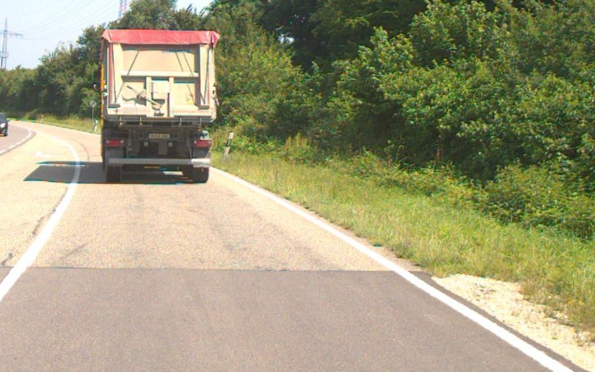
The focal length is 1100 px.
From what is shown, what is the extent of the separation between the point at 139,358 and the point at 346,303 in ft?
8.92

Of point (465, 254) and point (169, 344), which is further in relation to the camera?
point (465, 254)

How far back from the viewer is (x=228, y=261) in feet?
38.8

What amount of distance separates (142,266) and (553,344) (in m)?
4.51

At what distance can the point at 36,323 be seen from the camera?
8139mm

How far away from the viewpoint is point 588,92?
22.1 m

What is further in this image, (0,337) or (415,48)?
(415,48)

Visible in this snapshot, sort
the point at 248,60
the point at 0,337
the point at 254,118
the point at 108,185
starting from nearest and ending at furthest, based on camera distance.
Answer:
the point at 0,337, the point at 108,185, the point at 254,118, the point at 248,60

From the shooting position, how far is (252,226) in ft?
51.2

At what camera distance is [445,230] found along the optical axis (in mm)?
14336

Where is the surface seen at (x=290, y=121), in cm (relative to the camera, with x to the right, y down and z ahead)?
(-32, -267, 4725)

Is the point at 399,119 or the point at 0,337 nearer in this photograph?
the point at 0,337

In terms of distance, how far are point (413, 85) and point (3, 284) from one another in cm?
2226

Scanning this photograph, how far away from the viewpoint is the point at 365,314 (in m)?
8.82

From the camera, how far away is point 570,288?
10617 millimetres

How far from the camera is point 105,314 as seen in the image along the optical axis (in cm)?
853

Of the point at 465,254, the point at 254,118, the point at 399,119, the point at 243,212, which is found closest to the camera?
the point at 465,254

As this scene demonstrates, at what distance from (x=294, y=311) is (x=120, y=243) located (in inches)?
188

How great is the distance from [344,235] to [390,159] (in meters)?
16.0

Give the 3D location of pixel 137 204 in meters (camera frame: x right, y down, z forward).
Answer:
(-2.73, 0.31, 18.62)

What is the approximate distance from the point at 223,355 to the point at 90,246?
5842 millimetres

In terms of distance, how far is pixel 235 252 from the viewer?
12.5 meters

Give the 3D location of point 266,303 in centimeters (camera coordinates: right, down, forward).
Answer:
(-27, 94, 933)
